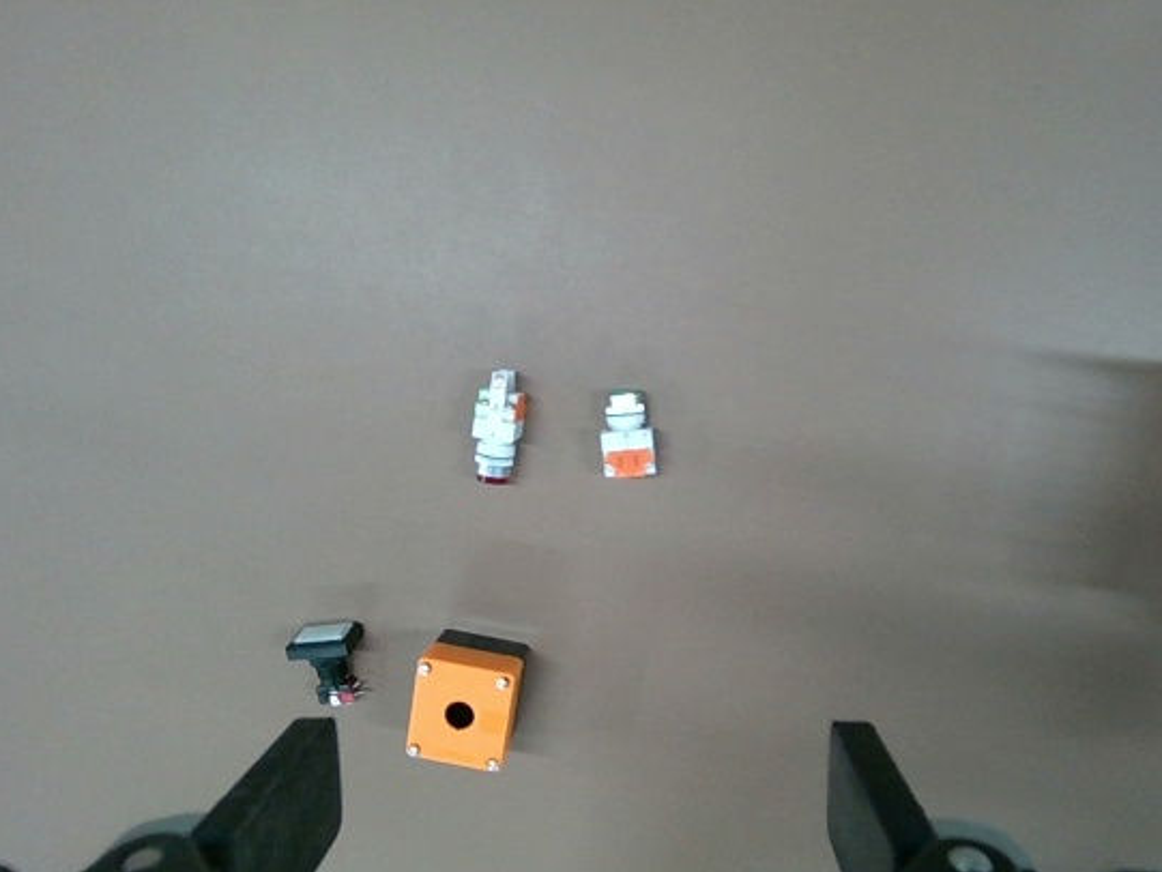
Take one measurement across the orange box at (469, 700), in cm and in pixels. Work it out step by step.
Physical size ≈ 7.5 cm
Opposite edges: (415, 690), (516, 709)
Apparent size = √((516 - 415)² + (709 - 690)²) = 103 px
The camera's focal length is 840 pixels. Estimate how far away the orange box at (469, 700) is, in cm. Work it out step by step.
Depth = focal length · physical size / apparent size = 840 · 7.5 / 103 = 61.2 cm
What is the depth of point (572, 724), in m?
0.669
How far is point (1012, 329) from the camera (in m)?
0.611
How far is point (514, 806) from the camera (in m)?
0.682
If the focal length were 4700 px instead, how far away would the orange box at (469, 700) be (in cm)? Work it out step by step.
Depth = focal length · physical size / apparent size = 4700 · 7.5 / 103 = 342.2 cm
